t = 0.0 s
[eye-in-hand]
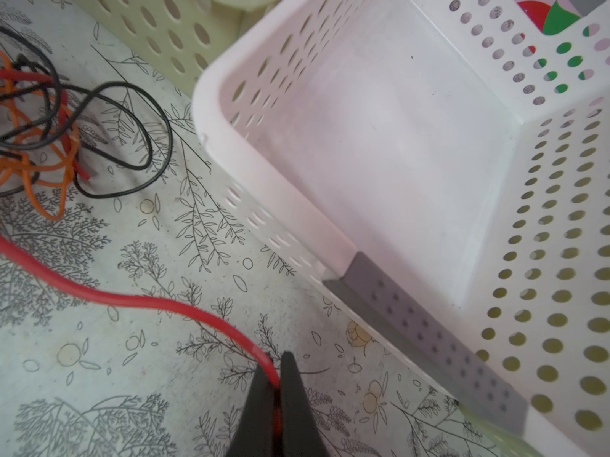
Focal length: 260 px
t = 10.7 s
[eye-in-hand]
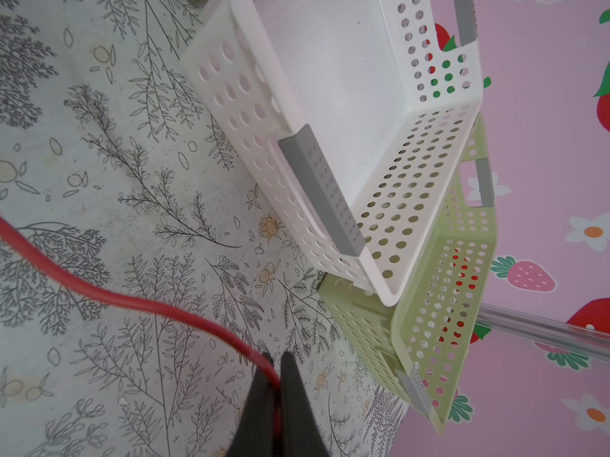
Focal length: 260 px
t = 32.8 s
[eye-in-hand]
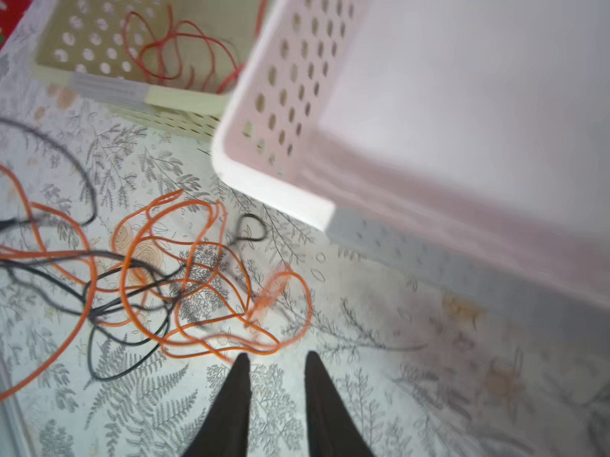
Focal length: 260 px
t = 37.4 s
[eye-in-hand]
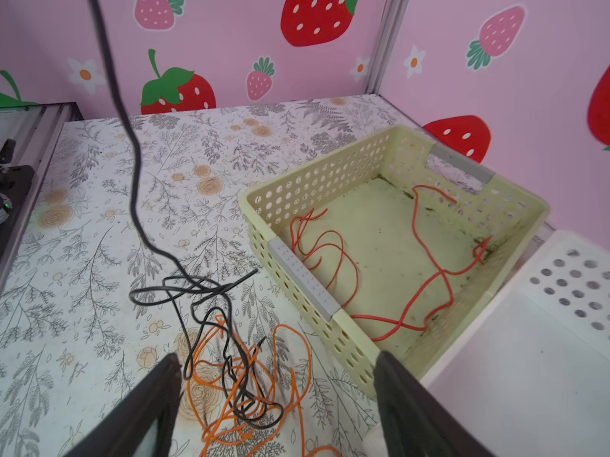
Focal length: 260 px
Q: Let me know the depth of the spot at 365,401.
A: It's roughly 23.8 centimeters from the lens.
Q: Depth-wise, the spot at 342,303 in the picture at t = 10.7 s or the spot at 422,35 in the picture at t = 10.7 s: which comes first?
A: That would be the spot at 342,303 in the picture at t = 10.7 s.
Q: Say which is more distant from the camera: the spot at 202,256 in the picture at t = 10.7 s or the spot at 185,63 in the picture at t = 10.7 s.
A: That's the spot at 202,256 in the picture at t = 10.7 s.
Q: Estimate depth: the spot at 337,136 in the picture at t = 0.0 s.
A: 18.8 centimeters from the camera.
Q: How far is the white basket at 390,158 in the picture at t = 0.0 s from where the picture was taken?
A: Looks like 20.5 centimeters.
